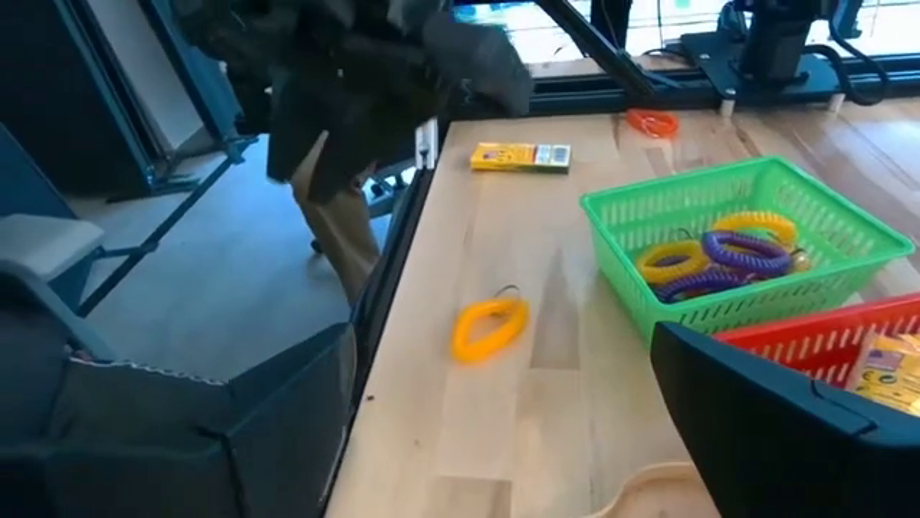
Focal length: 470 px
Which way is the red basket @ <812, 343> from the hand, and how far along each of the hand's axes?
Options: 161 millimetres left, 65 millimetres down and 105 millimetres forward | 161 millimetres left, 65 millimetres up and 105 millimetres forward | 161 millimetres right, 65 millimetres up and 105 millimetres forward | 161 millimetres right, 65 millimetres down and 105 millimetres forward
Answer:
161 millimetres right, 65 millimetres down and 105 millimetres forward
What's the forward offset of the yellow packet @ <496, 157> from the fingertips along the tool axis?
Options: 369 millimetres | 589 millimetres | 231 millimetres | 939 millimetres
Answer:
369 millimetres
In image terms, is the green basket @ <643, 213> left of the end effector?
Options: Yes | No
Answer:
No
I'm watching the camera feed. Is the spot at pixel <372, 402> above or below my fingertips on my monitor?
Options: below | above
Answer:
below
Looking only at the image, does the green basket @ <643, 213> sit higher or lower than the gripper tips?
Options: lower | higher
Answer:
higher
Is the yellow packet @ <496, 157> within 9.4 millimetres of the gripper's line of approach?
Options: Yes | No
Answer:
No
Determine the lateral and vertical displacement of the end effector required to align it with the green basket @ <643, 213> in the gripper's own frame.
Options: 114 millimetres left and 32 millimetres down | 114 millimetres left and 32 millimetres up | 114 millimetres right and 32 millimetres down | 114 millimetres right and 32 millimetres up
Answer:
114 millimetres right and 32 millimetres down
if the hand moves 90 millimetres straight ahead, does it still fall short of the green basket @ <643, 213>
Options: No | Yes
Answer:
Yes
